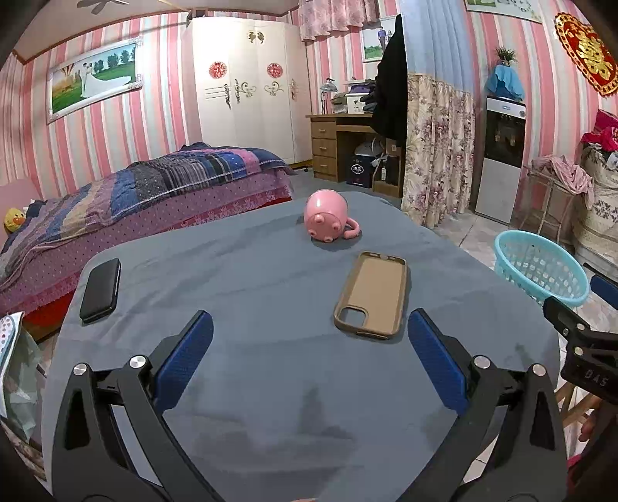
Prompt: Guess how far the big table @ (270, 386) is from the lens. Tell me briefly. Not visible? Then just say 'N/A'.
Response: It's 0.19m away.

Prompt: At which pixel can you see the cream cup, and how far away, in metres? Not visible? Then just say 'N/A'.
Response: N/A

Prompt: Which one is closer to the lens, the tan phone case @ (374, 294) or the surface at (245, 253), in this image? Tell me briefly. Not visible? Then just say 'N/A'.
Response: Going with the tan phone case @ (374, 294).

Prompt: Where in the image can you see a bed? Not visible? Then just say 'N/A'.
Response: (147, 193)

